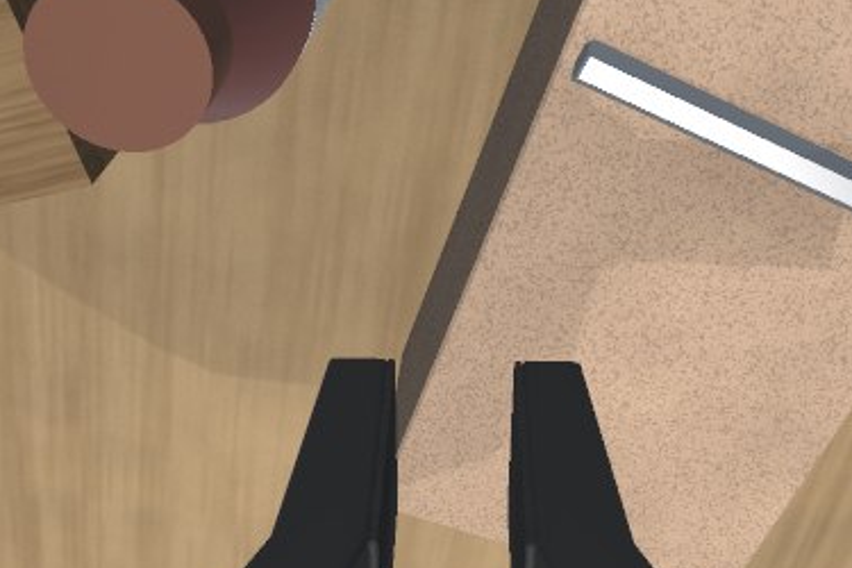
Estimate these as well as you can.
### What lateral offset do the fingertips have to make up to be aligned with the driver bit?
right 0.053 m

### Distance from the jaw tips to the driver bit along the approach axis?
0.101 m

